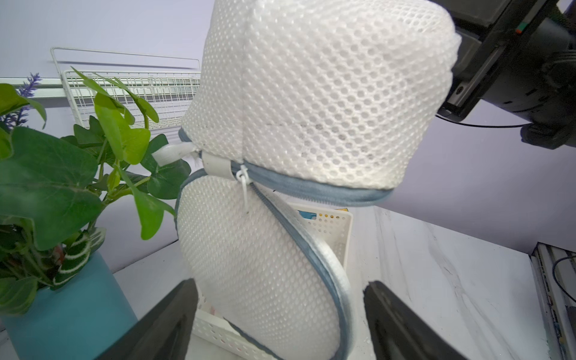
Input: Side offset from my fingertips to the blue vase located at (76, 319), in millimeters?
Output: 199 mm to the left, approximately.
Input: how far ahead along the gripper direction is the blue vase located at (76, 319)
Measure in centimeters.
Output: The blue vase located at (76, 319): 5.4 cm.
